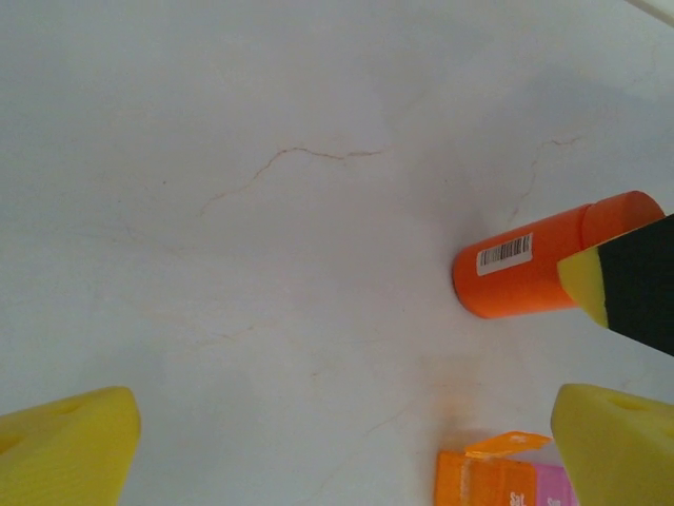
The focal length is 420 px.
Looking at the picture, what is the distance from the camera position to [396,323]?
0.25 meters

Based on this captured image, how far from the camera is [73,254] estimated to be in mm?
185

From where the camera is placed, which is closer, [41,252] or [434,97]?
[41,252]

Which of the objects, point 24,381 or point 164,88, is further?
point 164,88

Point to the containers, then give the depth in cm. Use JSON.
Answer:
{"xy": [504, 480], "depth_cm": 23.1}

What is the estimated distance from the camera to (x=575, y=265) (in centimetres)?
18.8

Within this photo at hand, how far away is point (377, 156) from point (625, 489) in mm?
230

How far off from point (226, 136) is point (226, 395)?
0.14 meters

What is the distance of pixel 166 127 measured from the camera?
0.22 m

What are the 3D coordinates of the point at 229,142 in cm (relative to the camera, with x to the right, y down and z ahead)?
(-6.1, -6.1, 23.1)

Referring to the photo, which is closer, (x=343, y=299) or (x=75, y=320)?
(x=75, y=320)

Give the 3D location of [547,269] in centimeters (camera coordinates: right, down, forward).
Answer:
(10.8, 0.9, 21.3)

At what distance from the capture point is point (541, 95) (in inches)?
14.73

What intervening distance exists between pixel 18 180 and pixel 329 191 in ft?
0.50

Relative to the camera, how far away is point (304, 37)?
27.2cm

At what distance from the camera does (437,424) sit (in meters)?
0.25

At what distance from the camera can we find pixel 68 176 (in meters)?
0.19

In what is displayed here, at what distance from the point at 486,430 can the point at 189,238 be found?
213 mm

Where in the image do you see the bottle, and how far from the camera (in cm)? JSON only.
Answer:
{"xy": [532, 267], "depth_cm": 22.1}
